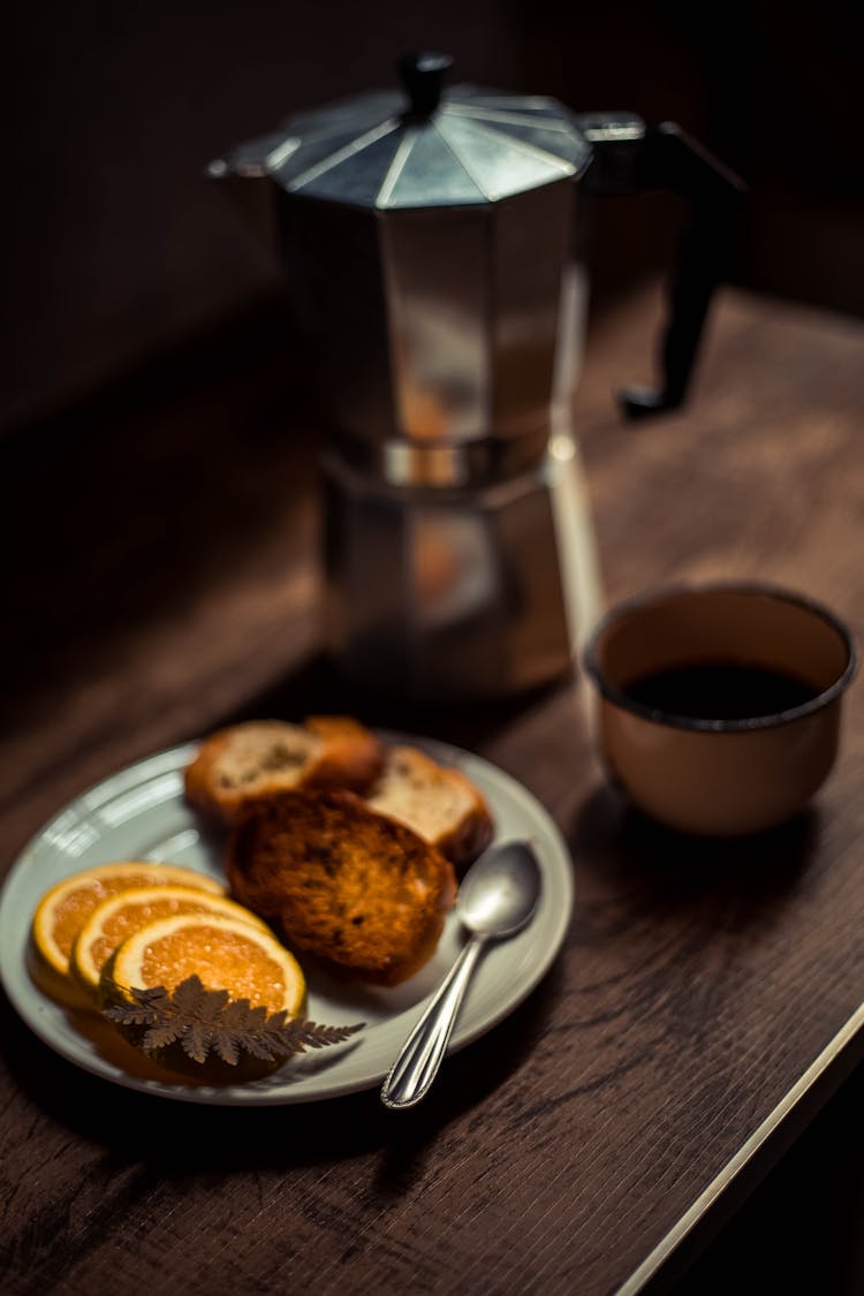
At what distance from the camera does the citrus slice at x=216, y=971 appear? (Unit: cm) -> 63.3 centimeters
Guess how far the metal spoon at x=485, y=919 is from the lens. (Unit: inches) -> 26.2 inches
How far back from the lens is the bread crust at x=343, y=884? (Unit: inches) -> 26.1 inches
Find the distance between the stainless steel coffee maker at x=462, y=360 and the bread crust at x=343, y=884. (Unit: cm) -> 17.7 centimeters
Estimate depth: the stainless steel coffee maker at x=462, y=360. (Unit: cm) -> 71.7 centimeters
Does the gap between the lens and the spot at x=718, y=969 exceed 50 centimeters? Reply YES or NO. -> YES
